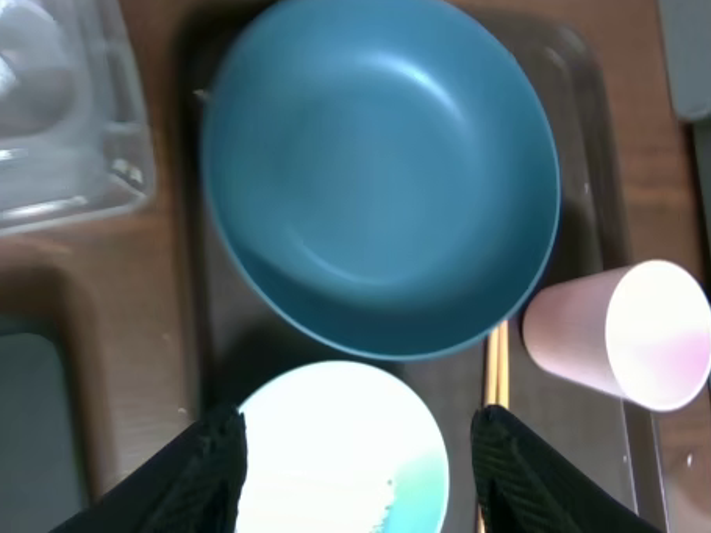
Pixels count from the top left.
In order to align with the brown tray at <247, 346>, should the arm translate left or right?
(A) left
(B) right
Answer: (A)
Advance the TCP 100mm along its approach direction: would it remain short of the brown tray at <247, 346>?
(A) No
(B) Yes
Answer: (B)
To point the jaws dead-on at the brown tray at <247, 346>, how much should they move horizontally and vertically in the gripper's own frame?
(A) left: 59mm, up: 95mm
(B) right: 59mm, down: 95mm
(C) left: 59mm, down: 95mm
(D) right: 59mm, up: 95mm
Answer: (C)
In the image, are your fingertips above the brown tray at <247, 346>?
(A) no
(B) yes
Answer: (A)
